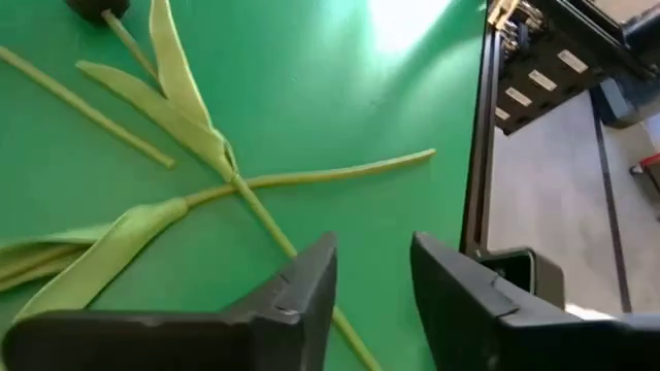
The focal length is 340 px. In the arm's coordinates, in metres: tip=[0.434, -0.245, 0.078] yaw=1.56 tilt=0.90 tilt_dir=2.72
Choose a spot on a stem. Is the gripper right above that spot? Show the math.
Stem: pixel (270, 224)
Where the gripper would land: (290, 283)
Gap right in the image ~ -0.013 m
Gap up in the image ~ 0.029 m
Image right, in the arm's axes = (cos(yaw), sin(yaw)) = (cos(1.56), sin(1.56)) = (0.011, 1.000)
Image up, in the arm's axes = (-sin(yaw), cos(yaw)) = (-1.000, 0.011)
Move = gap right * image right + gap up * image up = -0.013 * (0.011, 1.000) + 0.029 * (-1.000, 0.011) = (-0.029, -0.013) m
Target = tip + move = (0.434, -0.245) + (-0.029, -0.013) = (0.405, -0.258) m
Length of the move = sqrt((-0.029)**2 + (-0.013)**2) = 0.032 m
Lined up (within 0.02 m)? 0.032 >= 0.02, so no
